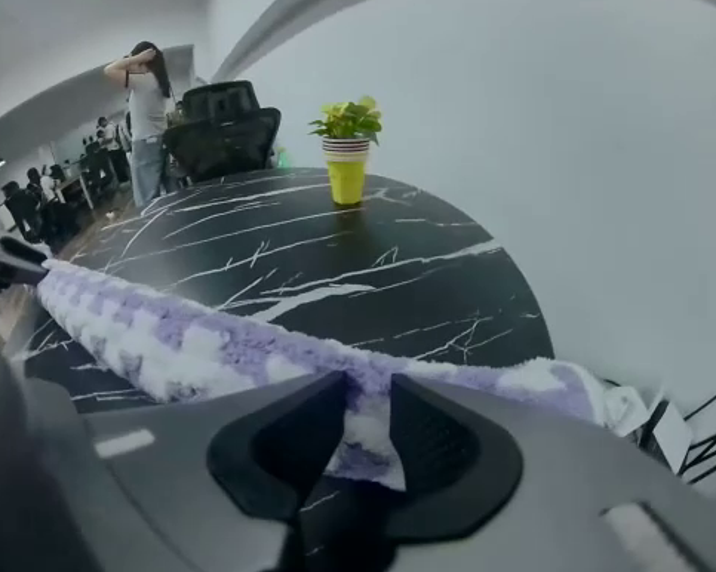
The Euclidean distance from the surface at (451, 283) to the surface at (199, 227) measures 15 in.
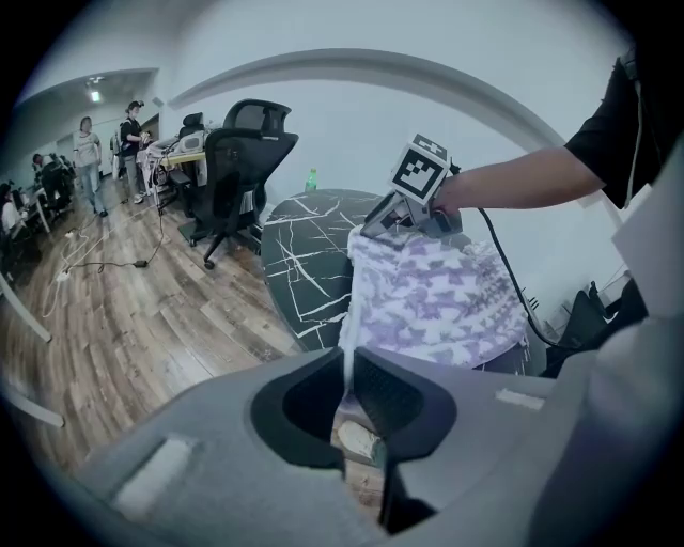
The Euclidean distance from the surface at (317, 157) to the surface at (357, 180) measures 13 in.
